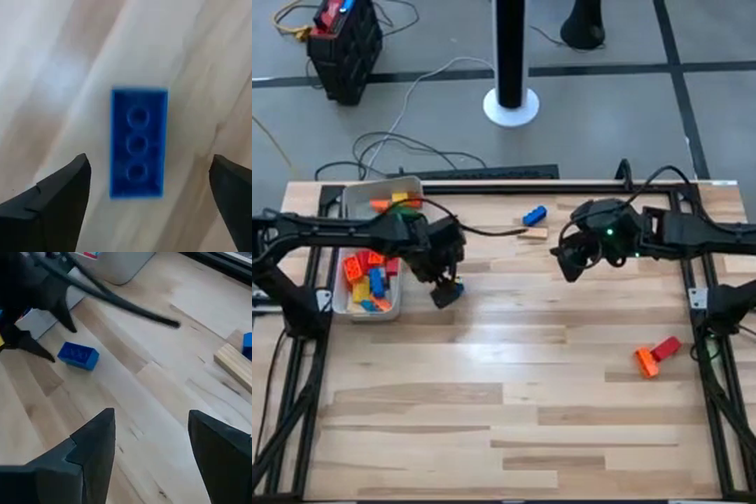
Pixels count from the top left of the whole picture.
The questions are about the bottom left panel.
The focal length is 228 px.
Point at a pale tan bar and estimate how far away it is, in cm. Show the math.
Location: (243, 369)
Edges: (235, 378), (250, 360)
Span in the image = sqrt((250 - 235)^2 + (378 - 360)^2) = 23 px
Actual span: about 2.8 cm
Distance from the camera = focal length * actual span / span in the image = 228 * 2.8 / 23 = 27.8 cm
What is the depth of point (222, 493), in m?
0.07
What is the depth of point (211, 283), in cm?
37.4
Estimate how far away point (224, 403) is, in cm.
28.8
